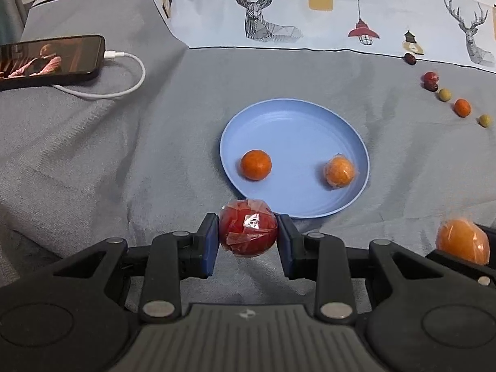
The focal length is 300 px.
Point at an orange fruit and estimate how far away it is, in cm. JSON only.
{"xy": [256, 163], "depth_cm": 37.5}
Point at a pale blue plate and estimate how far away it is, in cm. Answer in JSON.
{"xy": [299, 134], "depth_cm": 44.3}
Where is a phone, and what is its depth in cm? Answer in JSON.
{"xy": [57, 60], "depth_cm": 26.8}
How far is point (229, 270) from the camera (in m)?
0.302
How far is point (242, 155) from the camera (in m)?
0.408
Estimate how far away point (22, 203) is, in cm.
16.9
